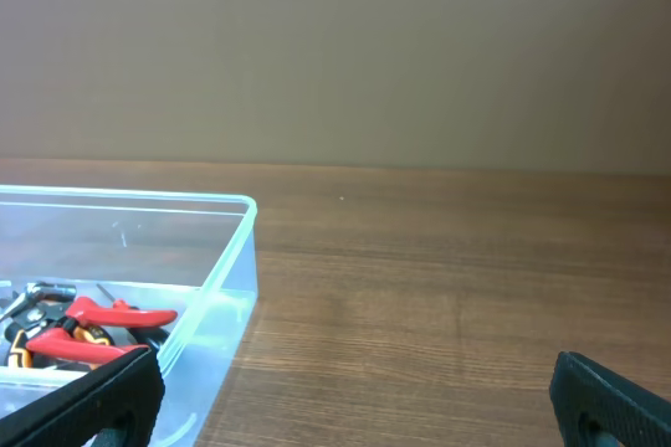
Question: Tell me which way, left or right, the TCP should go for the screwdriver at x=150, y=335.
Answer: Left.

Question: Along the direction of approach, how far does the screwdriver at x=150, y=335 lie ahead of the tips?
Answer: Estimated 0.163 m.

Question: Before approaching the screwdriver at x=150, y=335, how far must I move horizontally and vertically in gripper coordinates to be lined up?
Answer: Move 0.155 m left and 0.130 m down.

